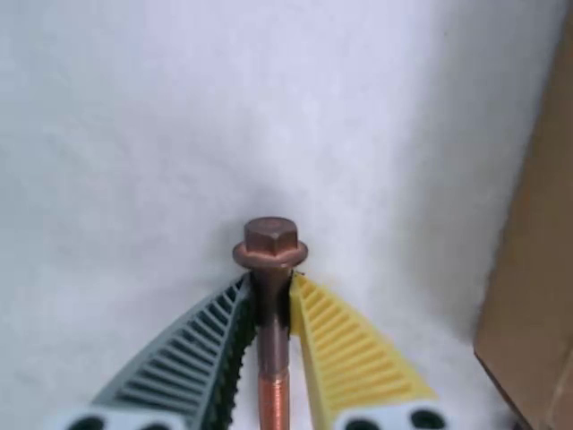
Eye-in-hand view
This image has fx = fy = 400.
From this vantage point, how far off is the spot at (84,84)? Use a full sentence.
The spot at (84,84) lies at roughly 0.119 m from the camera.
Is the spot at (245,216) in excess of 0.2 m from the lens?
No
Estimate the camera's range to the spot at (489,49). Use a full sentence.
The camera is separated from the spot at (489,49) by 0.120 m.
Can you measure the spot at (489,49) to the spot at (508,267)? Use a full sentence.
The vector from the spot at (489,49) to the spot at (508,267) has a length of 0.067 m.
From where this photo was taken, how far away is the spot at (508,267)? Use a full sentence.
Seen from the camera, the spot at (508,267) lies at a depth of 0.129 m.
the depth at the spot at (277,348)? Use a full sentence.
In camera coordinates, the spot at (277,348) has a depth of 0.126 m.
